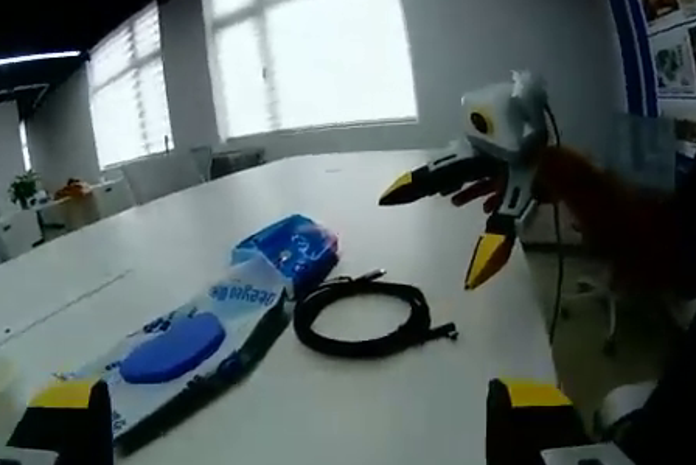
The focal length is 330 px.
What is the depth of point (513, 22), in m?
1.501
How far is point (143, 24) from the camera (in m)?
2.919
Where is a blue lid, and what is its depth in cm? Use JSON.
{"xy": [193, 338], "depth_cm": 26.9}
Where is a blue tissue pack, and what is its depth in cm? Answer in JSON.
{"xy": [297, 244], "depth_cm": 40.6}
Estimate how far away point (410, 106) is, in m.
2.077
